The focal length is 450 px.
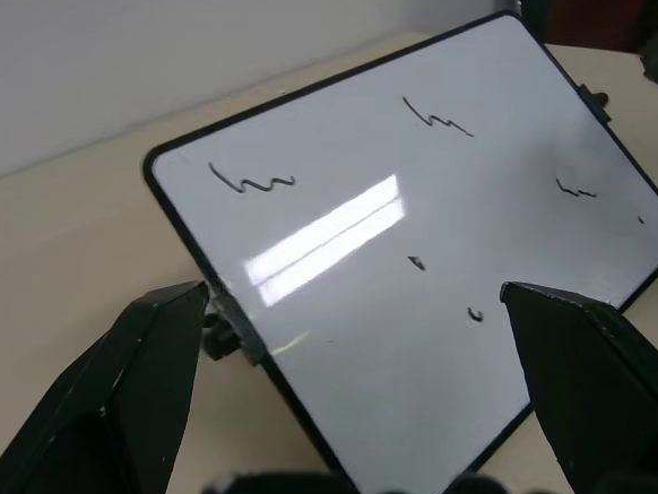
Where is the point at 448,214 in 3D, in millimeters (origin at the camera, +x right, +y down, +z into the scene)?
(61, -17, 228)

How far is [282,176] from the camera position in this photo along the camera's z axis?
0.208 m

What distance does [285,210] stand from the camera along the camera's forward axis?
7.97 inches

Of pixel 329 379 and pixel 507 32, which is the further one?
pixel 507 32

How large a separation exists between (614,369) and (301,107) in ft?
0.618

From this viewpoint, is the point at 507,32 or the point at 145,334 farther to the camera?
the point at 507,32

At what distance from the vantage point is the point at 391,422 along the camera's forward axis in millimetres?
183

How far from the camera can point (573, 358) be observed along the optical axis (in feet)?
0.251

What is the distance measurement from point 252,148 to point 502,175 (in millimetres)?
138

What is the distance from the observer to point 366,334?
0.196 m

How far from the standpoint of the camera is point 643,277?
257 millimetres

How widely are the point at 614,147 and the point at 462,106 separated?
0.113 metres

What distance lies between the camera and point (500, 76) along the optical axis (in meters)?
0.274

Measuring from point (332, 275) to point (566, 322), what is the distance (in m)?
0.128

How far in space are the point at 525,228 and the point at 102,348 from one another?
225mm

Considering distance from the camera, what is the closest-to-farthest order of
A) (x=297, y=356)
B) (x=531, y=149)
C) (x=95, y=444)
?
(x=95, y=444), (x=297, y=356), (x=531, y=149)

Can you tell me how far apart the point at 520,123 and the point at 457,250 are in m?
0.102

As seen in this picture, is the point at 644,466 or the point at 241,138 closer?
the point at 644,466

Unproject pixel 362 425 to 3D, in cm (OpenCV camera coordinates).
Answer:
(1.4, 7.3, 18.0)

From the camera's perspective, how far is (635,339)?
7.0cm

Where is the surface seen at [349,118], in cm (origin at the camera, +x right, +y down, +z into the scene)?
(1.1, -6.6, 22.9)

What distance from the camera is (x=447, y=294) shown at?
0.212m

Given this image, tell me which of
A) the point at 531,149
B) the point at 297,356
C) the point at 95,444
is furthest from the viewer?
the point at 531,149
